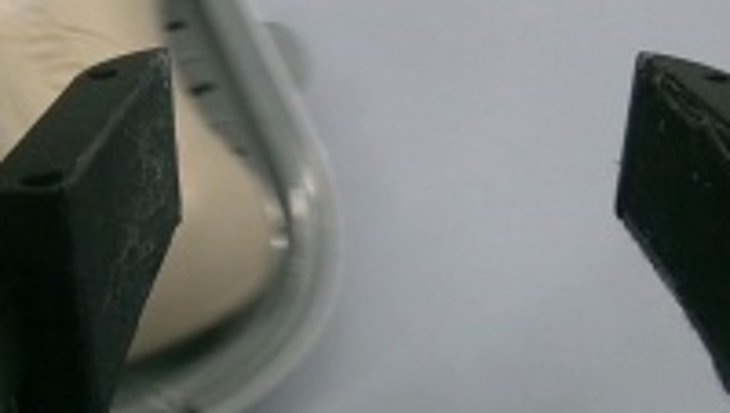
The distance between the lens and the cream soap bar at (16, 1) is 14.6 centimetres.
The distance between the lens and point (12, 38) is 14.5 centimetres.
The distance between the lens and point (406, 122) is 21.0 centimetres.
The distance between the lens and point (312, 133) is 20.4 centimetres.
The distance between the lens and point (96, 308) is 8.1 centimetres.
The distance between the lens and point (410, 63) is 21.4 centimetres.
